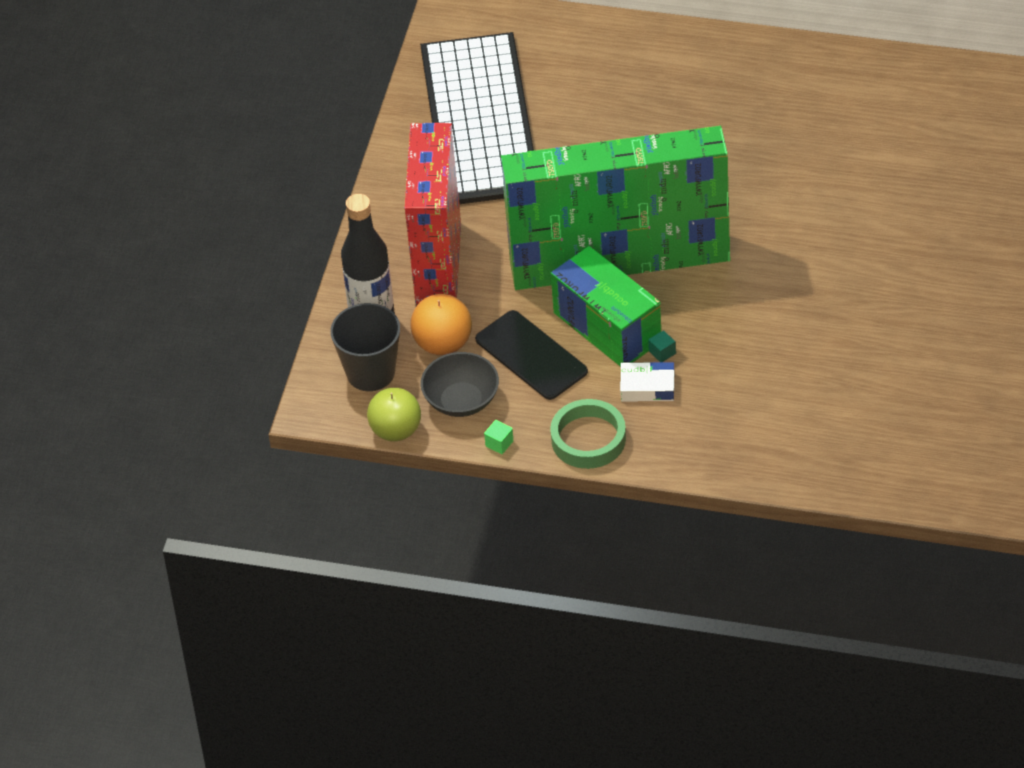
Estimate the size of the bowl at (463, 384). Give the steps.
Actual span ≈ 10.0 cm
Edge pixels: (420, 384), (498, 384)
Apparent span = 498 - 420 = 78 px
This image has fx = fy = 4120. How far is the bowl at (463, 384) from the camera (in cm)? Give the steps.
Depth = focal length × actual span / apparent span = 4120 × 10.0 / 78 = 528.2 cm
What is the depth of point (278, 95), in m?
6.649
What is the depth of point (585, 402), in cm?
524.0
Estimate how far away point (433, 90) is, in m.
5.629
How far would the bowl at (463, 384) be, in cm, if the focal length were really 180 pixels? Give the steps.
Depth = focal length × actual span / apparent span = 180 × 10.0 / 78 = 23.1 cm
